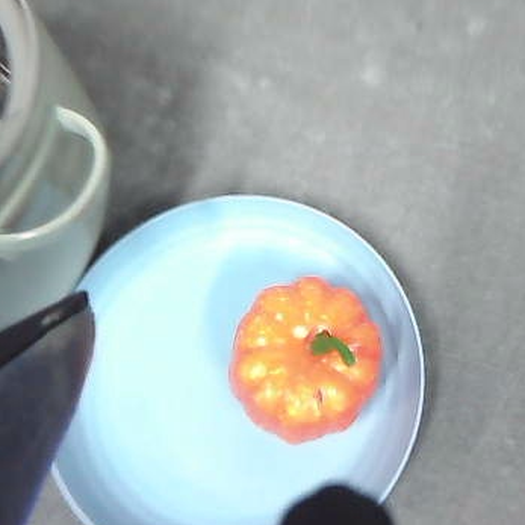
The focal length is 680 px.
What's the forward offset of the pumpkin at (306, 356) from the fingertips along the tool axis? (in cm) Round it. approx. 16cm
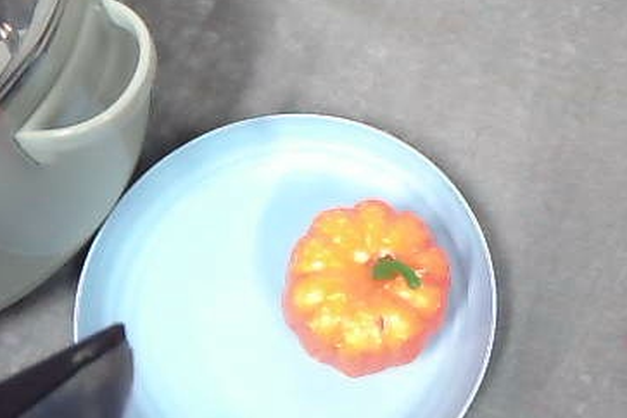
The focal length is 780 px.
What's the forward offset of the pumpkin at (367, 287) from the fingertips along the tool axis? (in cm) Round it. approx. 19cm
